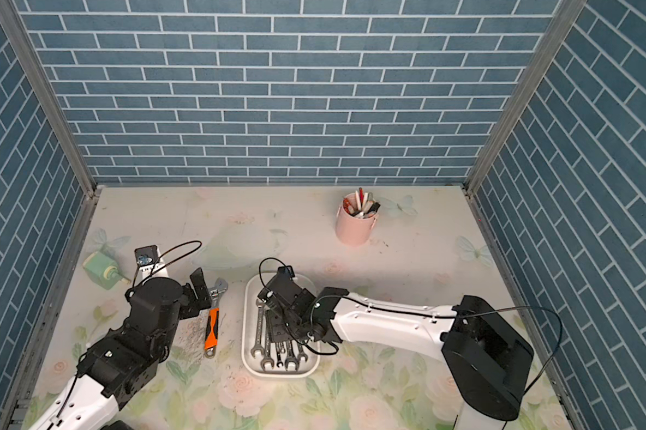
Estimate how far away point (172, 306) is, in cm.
56.8
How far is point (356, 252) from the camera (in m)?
1.078
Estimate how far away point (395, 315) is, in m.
0.557
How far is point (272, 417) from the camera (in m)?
0.820
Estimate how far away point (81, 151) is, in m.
1.166
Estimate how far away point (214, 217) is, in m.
1.155
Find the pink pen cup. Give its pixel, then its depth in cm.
(353, 228), 103.6 cm
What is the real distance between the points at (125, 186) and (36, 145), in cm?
31.0
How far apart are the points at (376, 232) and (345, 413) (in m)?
0.486
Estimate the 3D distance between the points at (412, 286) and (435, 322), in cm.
52.5
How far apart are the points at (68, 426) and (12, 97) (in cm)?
74.7
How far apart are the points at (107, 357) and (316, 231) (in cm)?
69.8
